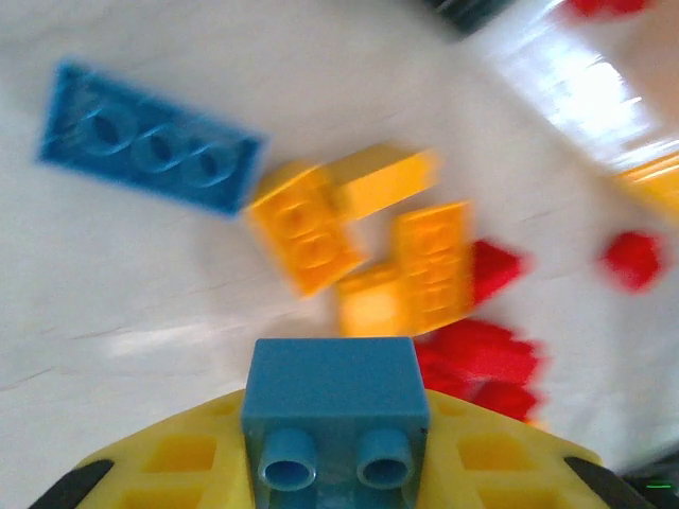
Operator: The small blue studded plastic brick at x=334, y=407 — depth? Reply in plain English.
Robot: 7.1 cm or so.
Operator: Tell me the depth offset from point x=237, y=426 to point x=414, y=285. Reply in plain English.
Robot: That's about 12.6 cm.
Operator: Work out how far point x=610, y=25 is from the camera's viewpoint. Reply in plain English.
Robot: Looks like 21.4 cm.
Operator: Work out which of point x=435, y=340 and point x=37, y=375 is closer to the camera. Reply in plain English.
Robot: Point x=37, y=375 is closest.
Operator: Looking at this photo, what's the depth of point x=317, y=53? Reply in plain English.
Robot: 16.3 cm, roughly.
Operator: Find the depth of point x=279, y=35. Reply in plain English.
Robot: 15.6 cm from the camera.
